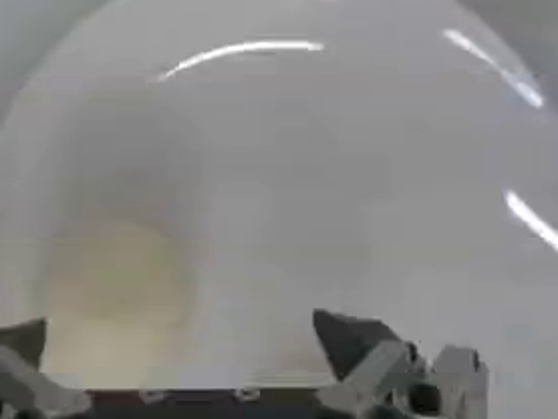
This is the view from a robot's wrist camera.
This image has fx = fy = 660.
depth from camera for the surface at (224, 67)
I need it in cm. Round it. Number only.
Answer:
33
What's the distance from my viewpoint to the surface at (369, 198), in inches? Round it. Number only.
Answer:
14
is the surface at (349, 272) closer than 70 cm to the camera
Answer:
yes
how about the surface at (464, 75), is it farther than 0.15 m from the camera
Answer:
yes
